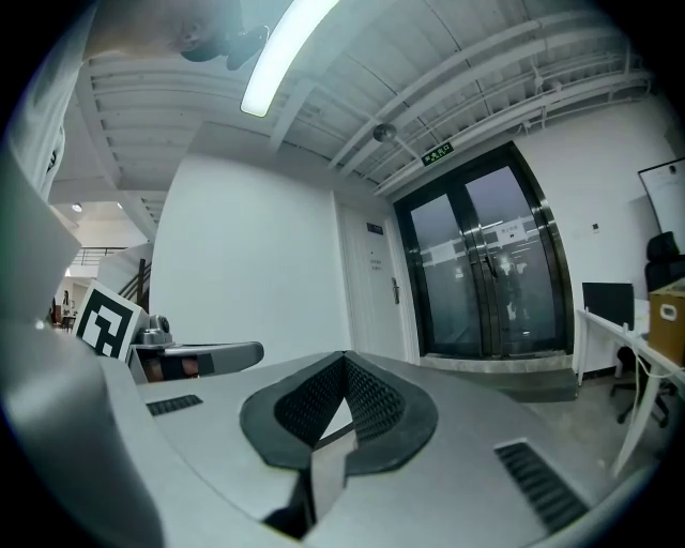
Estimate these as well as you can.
The z-distance from the camera to the point at x=474, y=301 is 1.6 meters.
The point at x=428, y=140 and the point at x=211, y=237 sit about 2.3 meters from each other.
Looking through the camera, the point at x=262, y=239 is about 1.1 meters away.
The point at x=428, y=140 sits 1.4 meters from the camera.
Weighing the point at x=211, y=237 against the point at x=307, y=134 for camera distance, the nearer is the point at x=211, y=237.
The z-distance from the camera to the point at x=375, y=216 is 2.0 meters.
Taking depth into account, the point at x=474, y=301 and the point at x=262, y=239 are 2.2 meters apart.
